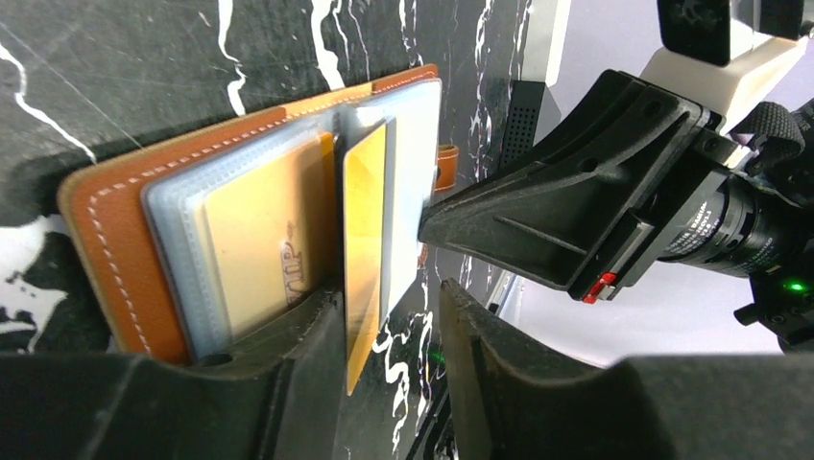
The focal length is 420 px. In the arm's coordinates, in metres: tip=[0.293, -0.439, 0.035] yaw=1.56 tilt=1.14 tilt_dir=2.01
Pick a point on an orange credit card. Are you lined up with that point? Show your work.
Orange credit card: at (365, 220)
Spot straight below the gripper: (376, 278)
Gap right in the picture ≈ -0.009 m
Gap up in the picture ≈ 0.028 m
Picture right, in the arm's axes = (cos(yaw), sin(yaw)) = (cos(1.56), sin(1.56)) = (0.011, 1.000)
Picture up, in the arm's axes = (-sin(yaw), cos(yaw)) = (-1.000, 0.011)
Move = gap right × picture right + gap up × picture up = -0.009 × (0.011, 1.000) + 0.028 × (-1.000, 0.011) = (-0.028, -0.009) m
Target = tip + move = (0.293, -0.439) + (-0.028, -0.009) = (0.265, -0.448) m
Distance to move = √((-0.028)² + (-0.009)²) = 0.029 m
Lined up (within 0.02 m)? 0.029 ≥ 0.02, so no
